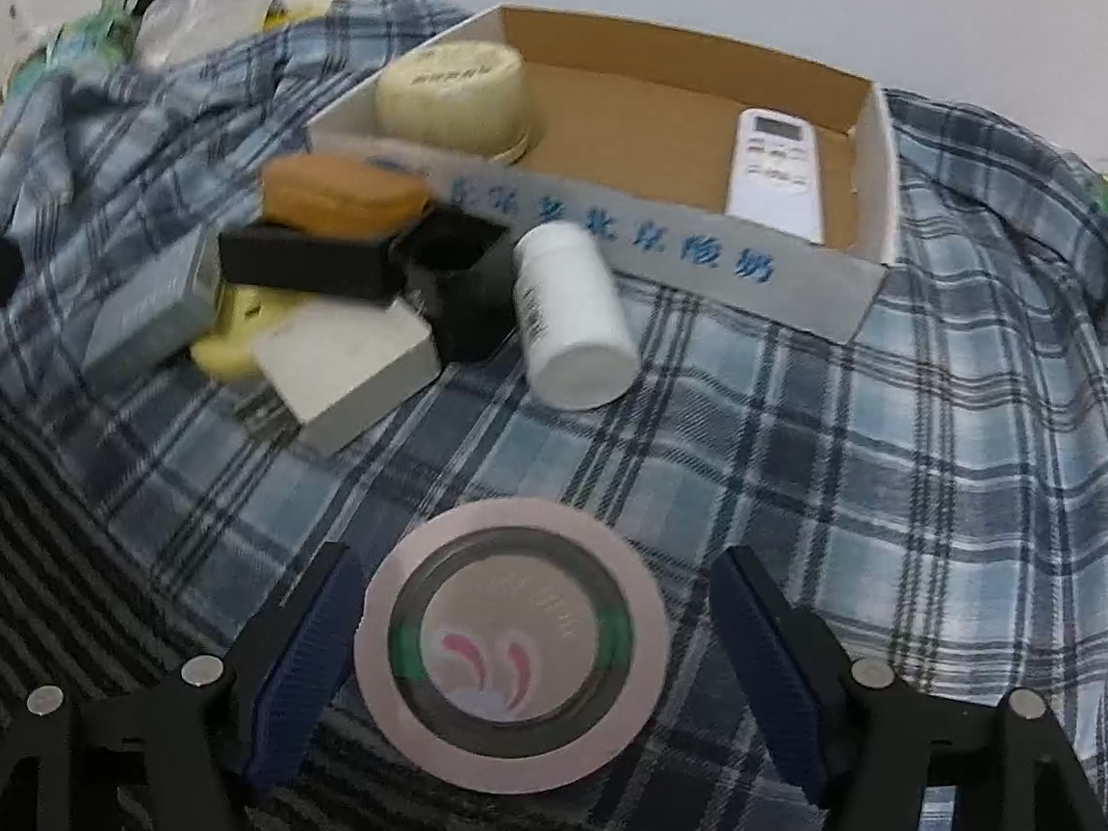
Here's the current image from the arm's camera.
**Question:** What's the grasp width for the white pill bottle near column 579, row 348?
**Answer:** 3.0 cm

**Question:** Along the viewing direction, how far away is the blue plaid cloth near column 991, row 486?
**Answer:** 15.1 cm

